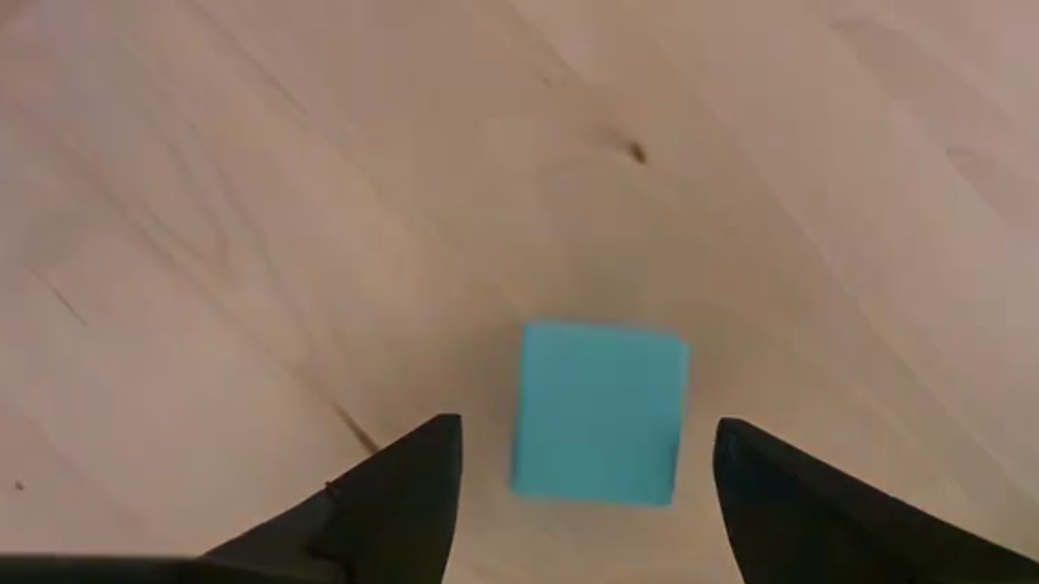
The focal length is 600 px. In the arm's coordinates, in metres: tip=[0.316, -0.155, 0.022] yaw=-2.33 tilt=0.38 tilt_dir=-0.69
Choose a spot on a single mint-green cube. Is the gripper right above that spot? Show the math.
Single mint-green cube: pixel (598, 412)
Going straight down, the gripper lands at: (591, 442)
Gap right in the image ≈ 0.002 m
Gap up in the image ≈ 0.006 m
Image right, in the arm's axes = (cos(yaw), sin(yaw)) = (cos(-2.33), sin(-2.33)) = (-0.688, -0.725)
Image up, in the arm's axes = (-sin(yaw), cos(yaw)) = (0.725, -0.688)
Move = gap right * image right + gap up * image up = 0.002 * (-0.688, -0.725) + 0.006 * (0.725, -0.688) = (0.003, -0.006) m
New position = tip + move = (0.316, -0.155) + (0.003, -0.006) = (0.319, -0.161) m
Length of the move = sqrt(0.003^2 + (-0.006)^2) = 0.007 m
Lined up (within 0.02 m)? 0.007 < 0.02, so yes
